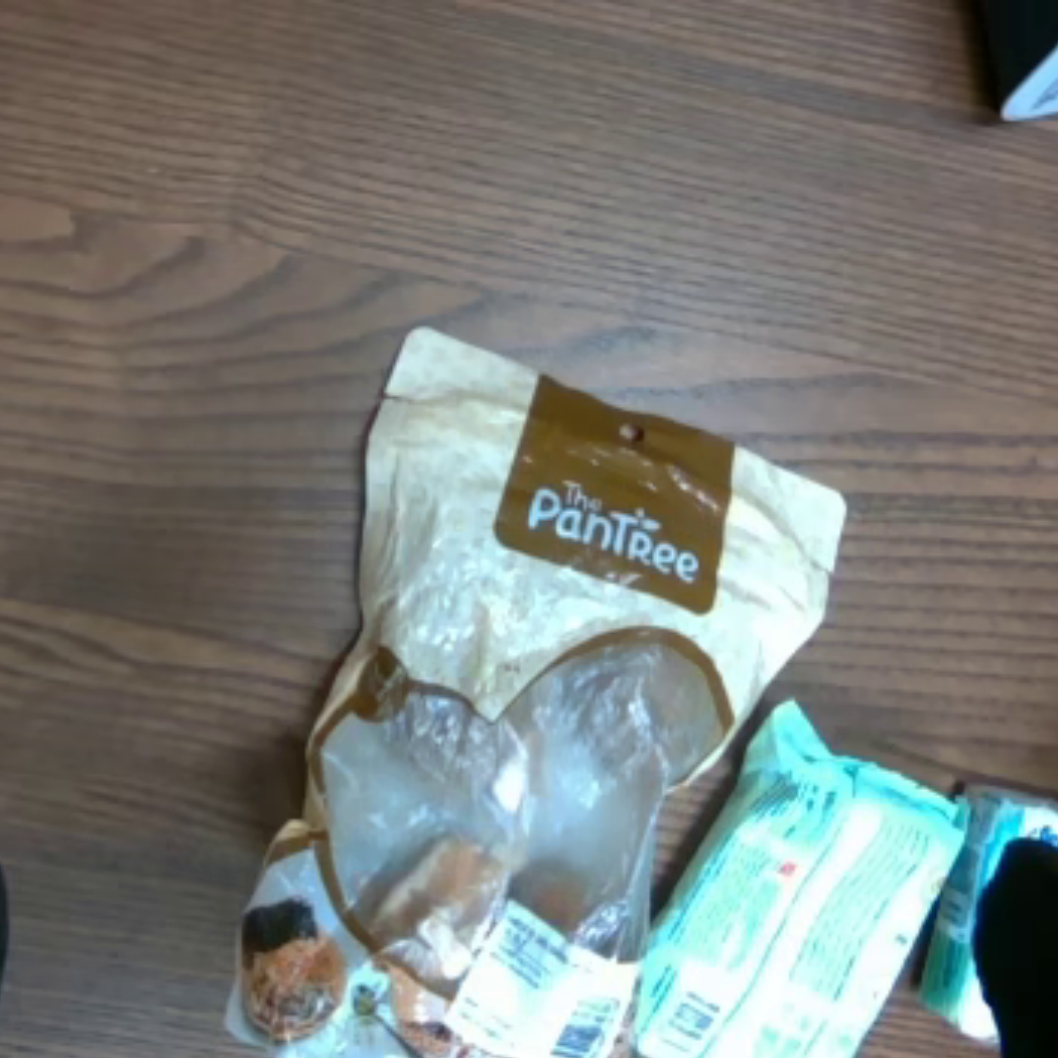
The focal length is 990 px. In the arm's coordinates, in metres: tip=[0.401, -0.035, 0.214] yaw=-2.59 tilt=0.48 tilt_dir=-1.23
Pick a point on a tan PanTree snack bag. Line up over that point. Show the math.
Tan PanTree snack bag: at (600, 554)
Going straight down, the gripper lands at: (388, 668)
Gap right in the image ≈ 0.061 m
Gap up in the image ≈ 0.033 m
Image right, in the arm's axes = (cos(yaw), sin(yaw)) = (cos(-2.59), sin(-2.59)) = (-0.852, -0.524)
Image up, in the arm's axes = (-sin(yaw), cos(yaw)) = (0.524, -0.852)
Move = gap right × image right + gap up × image up = 0.061 × (-0.852, -0.524) + 0.033 × (0.524, -0.852) = (-0.035, -0.060) m
Goal = tip + move = (0.401, -0.035) + (-0.035, -0.060) = (0.366, -0.095) m
Length of the move = √((-0.035)² + (-0.060)²) = 0.069 m
Lined up already (within 0.02 m)? 0.069 ≥ 0.02, so no
